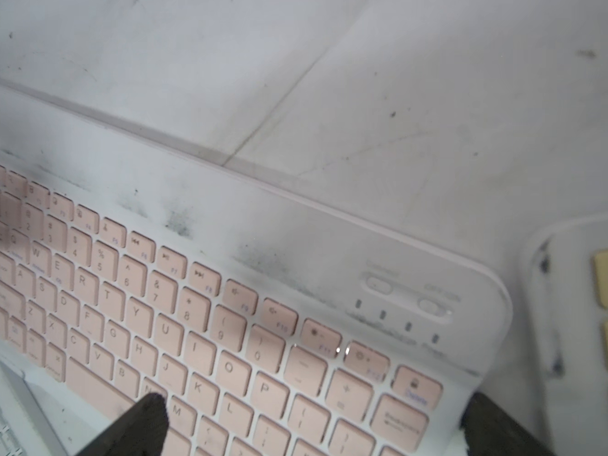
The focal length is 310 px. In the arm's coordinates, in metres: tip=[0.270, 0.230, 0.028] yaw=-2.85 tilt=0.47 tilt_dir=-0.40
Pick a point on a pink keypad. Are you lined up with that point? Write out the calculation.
Pink keypad: at (217, 333)
Going straight down, the gripper lands at: (330, 385)
Error right in the image ~ -0.048 m
Error up in the image ~ 0.010 m
Image right, in the arm's axes = (cos(yaw), sin(yaw)) = (cos(-2.85), sin(-2.85)) = (-0.958, -0.287)
Image up, in the arm's axes = (-sin(yaw), cos(yaw)) = (0.287, -0.958)
Move = error right * image right + error up * image up = -0.048 * (-0.958, -0.287) + 0.010 * (0.287, -0.958) = (0.049, 0.004) m
Goal = tip + move = (0.270, 0.230) + (0.049, 0.004) = (0.319, 0.234) m
Length of the move = sqrt(0.049**2 + 0.004**2) = 0.049 m
Lined up (within 0.02 m)? 0.049 >= 0.02, so no
